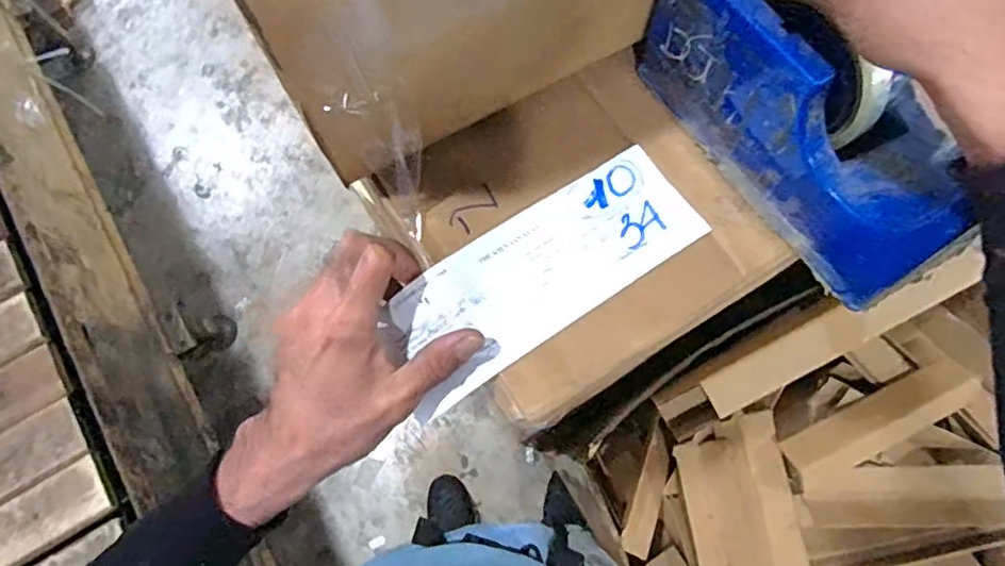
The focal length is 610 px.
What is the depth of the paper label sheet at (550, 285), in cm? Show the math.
Edges: (414, 418), (704, 219)
Physical size: about 20.9 cm
Size in the image = sqrt((704 - 414)^2 + (418 - 219)^2) = 352 px
Distance from the camera = focal length * physical size / size in the image = 610 * 20.9 / 352 = 36.2 cm
